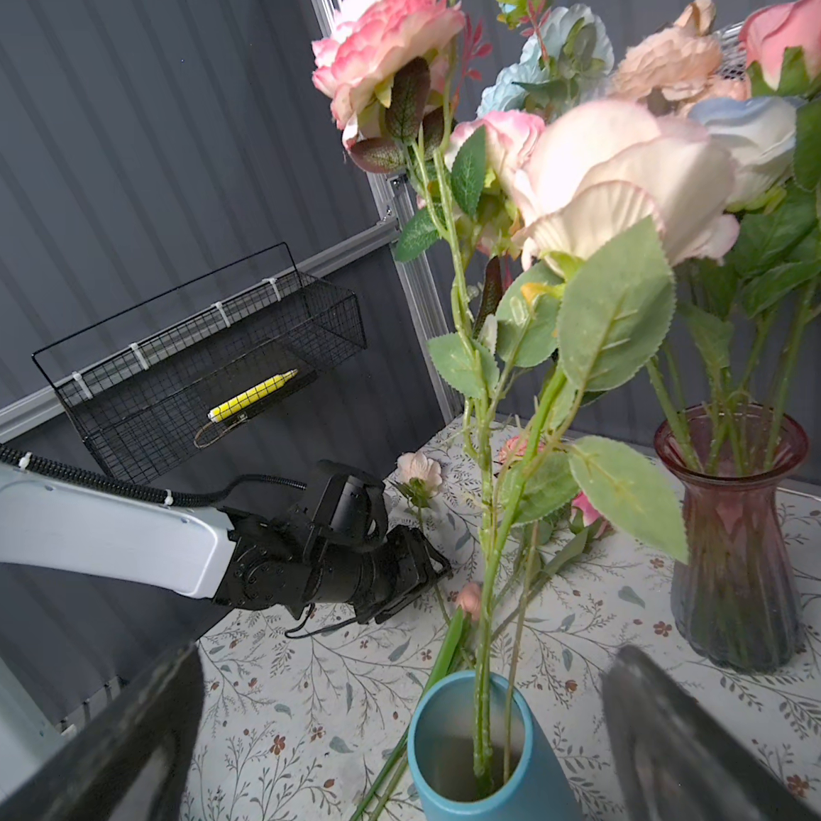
Q1. Tell me whether the jaws would still fall short of the pale rose at pixel <810, 25> once pushed 400 millimeters along their axis. (Y/N)
A1. N

Q2. Whether the pale rose at pixel <810, 25> is to the gripper's right. (Y/N)
A2. Y

Q3. How much further along its pointing direction must the tool tip go to reach the level of the vase at pixel <734, 592>?
A3. roughly 222 millimeters

